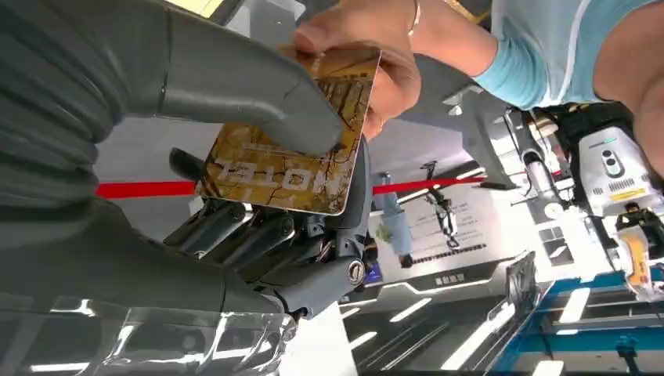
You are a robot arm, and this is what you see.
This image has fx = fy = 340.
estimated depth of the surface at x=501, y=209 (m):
6.50
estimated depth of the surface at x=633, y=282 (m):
1.35
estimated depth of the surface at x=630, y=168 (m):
1.43
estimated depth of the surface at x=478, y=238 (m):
6.65
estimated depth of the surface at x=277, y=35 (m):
1.46
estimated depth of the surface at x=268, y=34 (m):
1.44
